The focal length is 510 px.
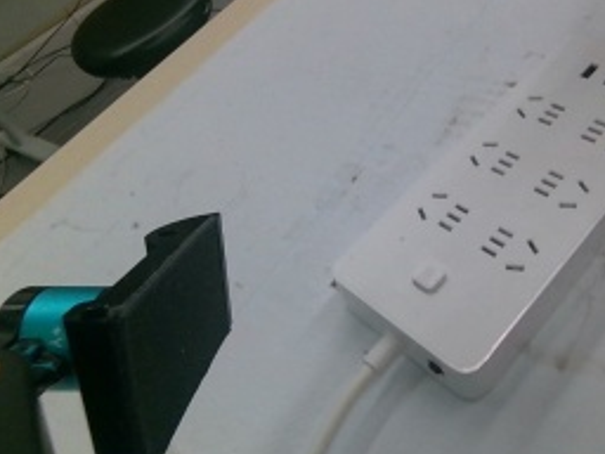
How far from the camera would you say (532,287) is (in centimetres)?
20.6

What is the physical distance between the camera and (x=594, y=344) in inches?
8.29

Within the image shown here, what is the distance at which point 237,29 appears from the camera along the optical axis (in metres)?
0.505

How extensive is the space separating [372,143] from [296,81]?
10.4cm

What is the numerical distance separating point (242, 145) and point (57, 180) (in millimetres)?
164

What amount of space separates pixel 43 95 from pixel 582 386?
2.210 meters

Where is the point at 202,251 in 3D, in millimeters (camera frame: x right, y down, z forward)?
(-18, 5, 97)

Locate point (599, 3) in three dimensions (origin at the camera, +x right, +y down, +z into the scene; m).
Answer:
(0.217, -0.164, 0.349)

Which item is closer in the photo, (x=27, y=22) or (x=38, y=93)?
(x=27, y=22)

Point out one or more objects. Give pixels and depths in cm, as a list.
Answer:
- power strip (521, 218): 22.8 cm

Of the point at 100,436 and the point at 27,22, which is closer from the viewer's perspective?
the point at 100,436

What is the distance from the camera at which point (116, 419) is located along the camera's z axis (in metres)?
0.075

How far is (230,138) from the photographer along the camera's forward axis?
38.7cm

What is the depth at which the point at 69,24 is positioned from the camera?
7.646 ft

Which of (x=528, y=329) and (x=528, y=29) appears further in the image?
(x=528, y=29)

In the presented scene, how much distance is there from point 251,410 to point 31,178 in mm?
309

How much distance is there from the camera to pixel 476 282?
21.6 centimetres

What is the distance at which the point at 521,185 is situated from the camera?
9.43 inches
